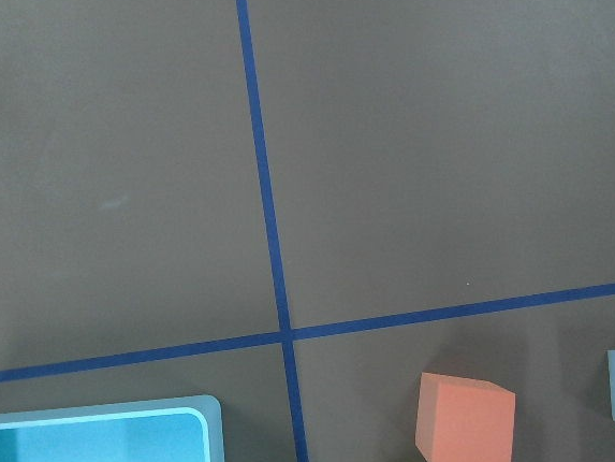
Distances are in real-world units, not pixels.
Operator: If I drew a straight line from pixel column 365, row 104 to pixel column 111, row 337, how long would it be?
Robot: 320 mm
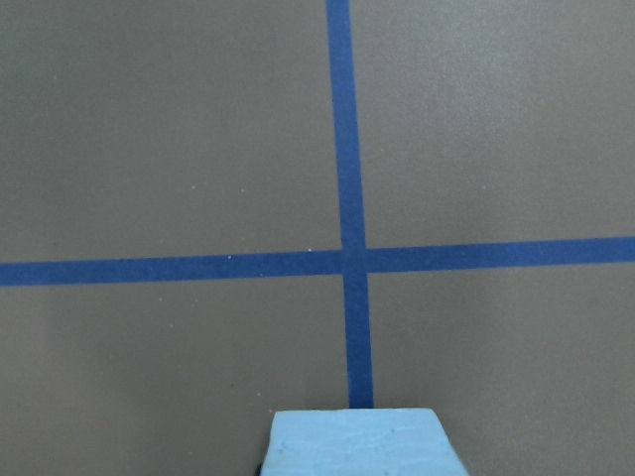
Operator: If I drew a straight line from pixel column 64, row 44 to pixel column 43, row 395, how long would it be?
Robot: 153 mm
